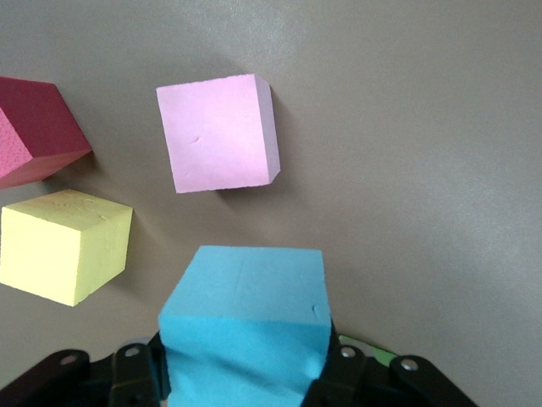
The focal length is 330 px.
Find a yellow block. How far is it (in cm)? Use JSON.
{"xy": [64, 243], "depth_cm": 21.9}
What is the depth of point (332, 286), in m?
0.270
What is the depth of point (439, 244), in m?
0.250
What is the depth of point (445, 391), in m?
0.093
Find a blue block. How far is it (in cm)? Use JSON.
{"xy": [245, 315], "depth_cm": 12.0}
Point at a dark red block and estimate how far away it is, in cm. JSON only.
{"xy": [33, 126], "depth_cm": 22.3}
